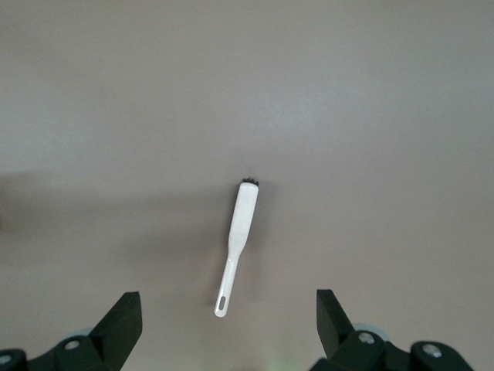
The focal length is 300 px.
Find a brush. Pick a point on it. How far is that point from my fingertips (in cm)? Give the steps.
Where the fingertips would meet: at (229, 295), depth ≈ 16.4 cm
Brush: at (237, 239), depth ≈ 62.1 cm
Ahead = object depth − fingertip depth = 62.1 − 16.4 = 45.7 cm
Right of the fingertips ≈ -1.3 cm
Down from the fingertips ≈ 5.1 cm
Total distance = √(ahead² + right² + down²) = √(45.7² + (-1.3)² + 5.1²) = 46.0 cm
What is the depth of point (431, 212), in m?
0.647
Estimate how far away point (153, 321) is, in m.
0.698
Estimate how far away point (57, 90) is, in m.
0.623
